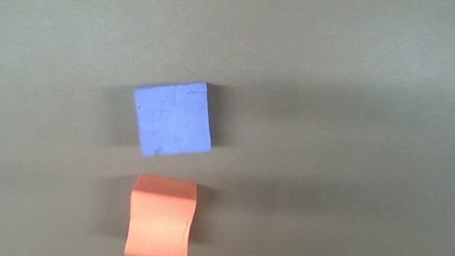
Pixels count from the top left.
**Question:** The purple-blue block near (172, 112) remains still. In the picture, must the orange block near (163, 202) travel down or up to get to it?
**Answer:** Up

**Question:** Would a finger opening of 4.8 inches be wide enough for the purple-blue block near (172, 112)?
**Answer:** Yes

